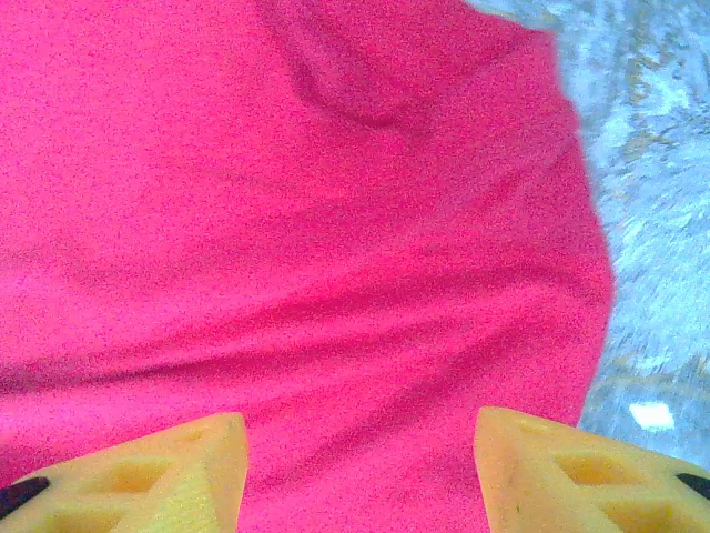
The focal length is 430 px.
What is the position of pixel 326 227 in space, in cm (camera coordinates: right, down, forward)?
(-1.0, -1.4, 14.9)

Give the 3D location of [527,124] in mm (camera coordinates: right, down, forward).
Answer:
(51, -42, 129)

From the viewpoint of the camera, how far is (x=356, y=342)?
0.155 m

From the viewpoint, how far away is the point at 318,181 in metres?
0.146

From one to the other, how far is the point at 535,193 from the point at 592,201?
0.017 metres

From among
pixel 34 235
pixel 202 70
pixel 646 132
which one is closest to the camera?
pixel 646 132

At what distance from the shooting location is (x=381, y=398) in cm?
15.8

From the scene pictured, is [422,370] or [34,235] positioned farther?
[34,235]

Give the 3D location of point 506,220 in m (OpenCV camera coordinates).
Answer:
(0.047, -0.015, 0.136)

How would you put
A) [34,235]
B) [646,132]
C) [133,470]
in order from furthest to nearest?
[34,235]
[646,132]
[133,470]

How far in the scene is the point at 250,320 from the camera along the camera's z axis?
0.538 feet

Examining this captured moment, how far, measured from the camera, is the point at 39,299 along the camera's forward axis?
188 millimetres

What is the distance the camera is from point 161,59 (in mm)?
151

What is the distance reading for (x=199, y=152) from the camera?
155 mm

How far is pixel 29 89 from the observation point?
0.166 meters

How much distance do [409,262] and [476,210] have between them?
0.089ft

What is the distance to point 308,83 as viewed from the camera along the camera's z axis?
141 mm

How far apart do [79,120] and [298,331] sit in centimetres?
11.6

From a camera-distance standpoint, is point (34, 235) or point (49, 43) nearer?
point (49, 43)

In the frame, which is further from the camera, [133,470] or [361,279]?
[361,279]

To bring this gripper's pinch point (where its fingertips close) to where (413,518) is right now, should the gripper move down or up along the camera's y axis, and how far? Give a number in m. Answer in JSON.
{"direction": "down", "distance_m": 0.063}

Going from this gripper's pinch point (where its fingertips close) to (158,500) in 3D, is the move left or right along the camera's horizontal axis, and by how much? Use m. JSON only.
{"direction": "left", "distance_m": 0.028}

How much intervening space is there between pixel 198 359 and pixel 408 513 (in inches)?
4.07

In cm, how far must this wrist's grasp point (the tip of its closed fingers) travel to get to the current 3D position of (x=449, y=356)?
6.3

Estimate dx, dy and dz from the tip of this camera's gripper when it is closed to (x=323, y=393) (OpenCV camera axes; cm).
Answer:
(-1.4, 1.3, 7.1)

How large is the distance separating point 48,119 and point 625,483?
210 millimetres

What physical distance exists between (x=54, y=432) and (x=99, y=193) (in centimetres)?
11.7
